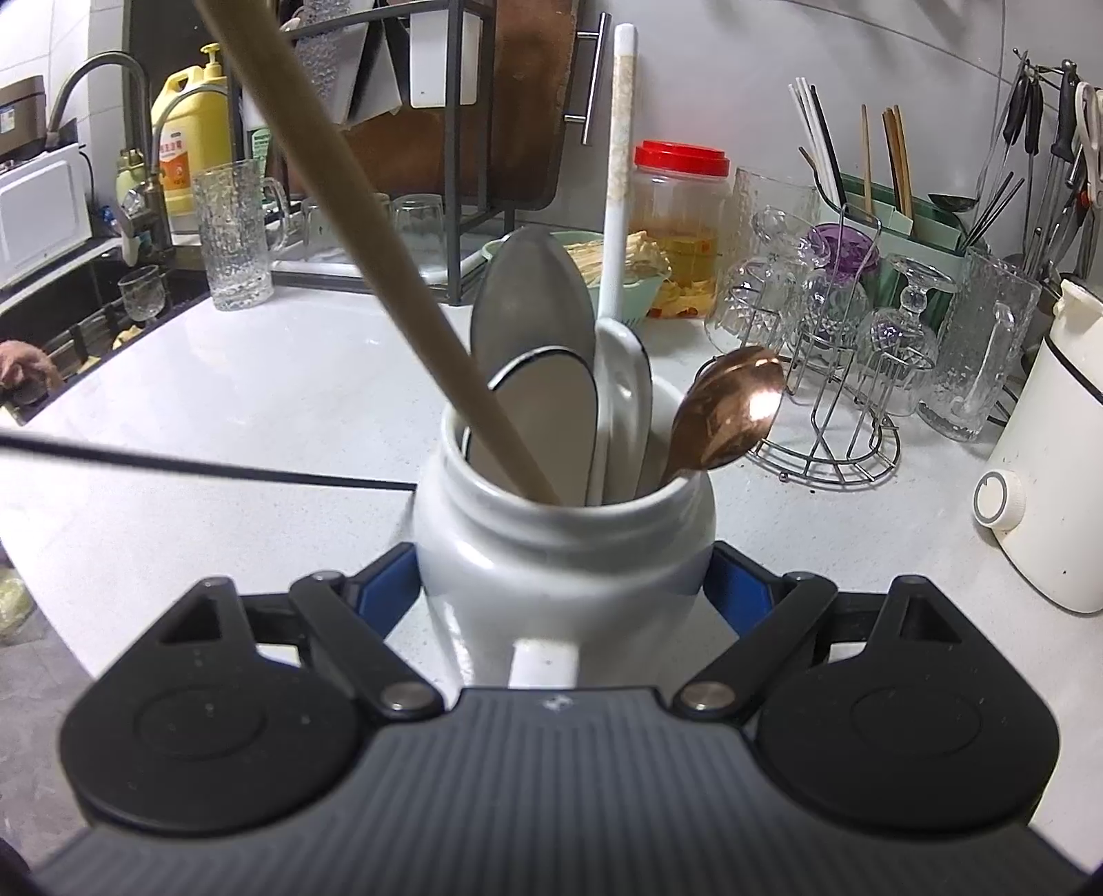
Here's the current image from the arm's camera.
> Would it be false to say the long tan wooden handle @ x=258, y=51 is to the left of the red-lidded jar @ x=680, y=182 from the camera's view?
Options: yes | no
no
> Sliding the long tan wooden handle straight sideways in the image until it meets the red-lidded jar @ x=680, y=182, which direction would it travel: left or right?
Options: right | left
right
